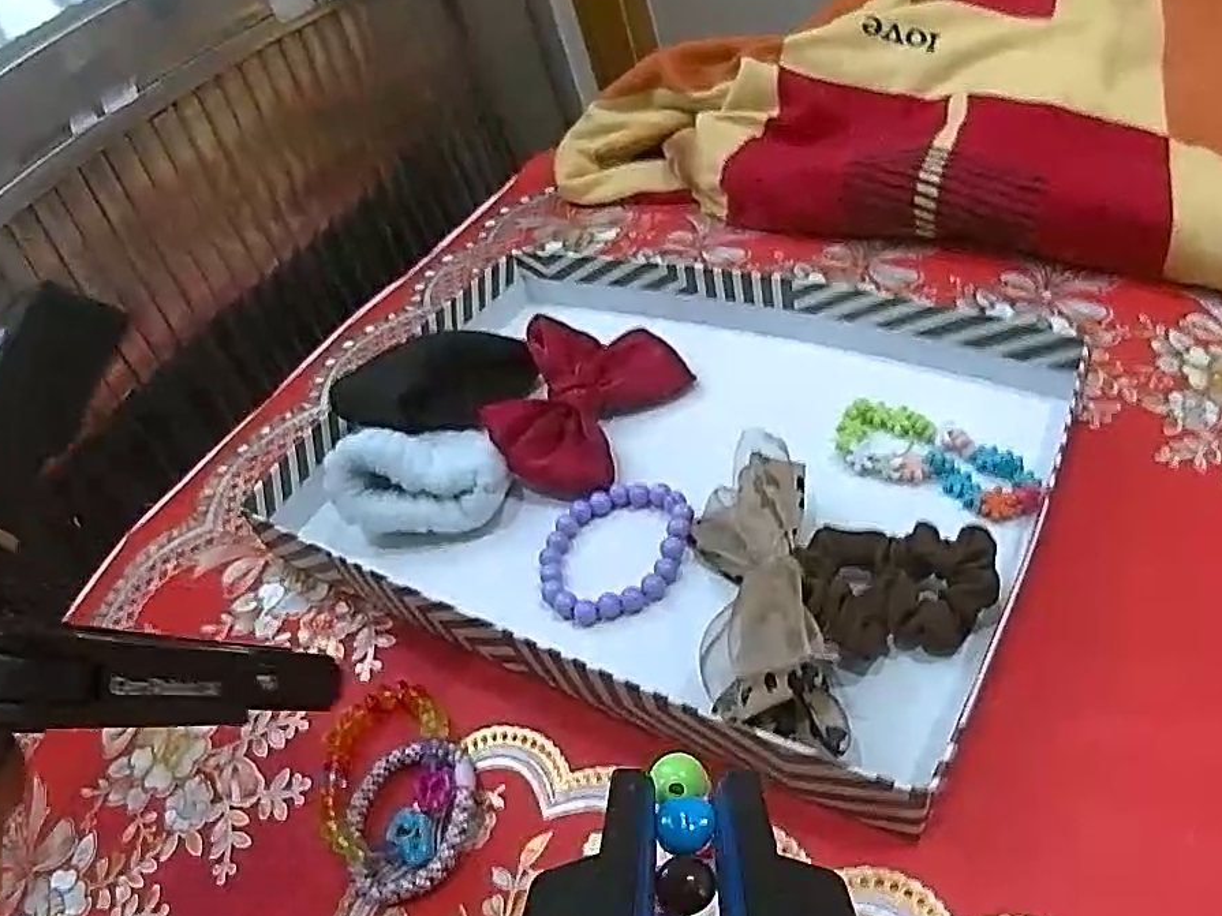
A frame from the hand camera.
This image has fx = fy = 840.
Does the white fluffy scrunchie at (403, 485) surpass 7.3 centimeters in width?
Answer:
no
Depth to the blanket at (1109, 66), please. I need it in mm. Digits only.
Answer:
407
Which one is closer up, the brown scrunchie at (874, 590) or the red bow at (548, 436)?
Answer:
brown scrunchie
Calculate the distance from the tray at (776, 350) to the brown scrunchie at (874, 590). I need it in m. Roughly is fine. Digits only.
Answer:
0.18
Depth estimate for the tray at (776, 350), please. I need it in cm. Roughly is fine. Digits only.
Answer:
41
